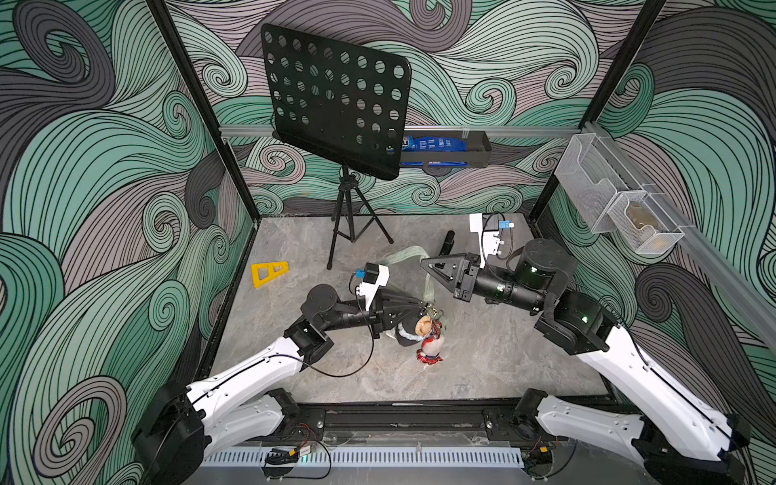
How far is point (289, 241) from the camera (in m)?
1.159
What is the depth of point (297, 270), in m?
1.055
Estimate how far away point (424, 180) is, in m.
1.155
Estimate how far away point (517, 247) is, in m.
1.130
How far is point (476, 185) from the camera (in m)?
1.159
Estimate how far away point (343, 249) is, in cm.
113.5
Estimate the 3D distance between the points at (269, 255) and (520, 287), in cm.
91.4
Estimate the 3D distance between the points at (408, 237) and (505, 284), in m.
0.683
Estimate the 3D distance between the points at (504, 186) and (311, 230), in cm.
78.9
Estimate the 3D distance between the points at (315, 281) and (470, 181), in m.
0.702
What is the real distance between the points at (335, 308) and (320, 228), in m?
0.713
